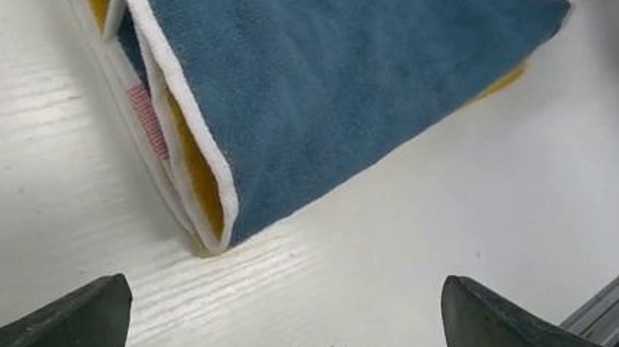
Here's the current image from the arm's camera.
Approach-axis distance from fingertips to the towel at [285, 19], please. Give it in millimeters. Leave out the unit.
122

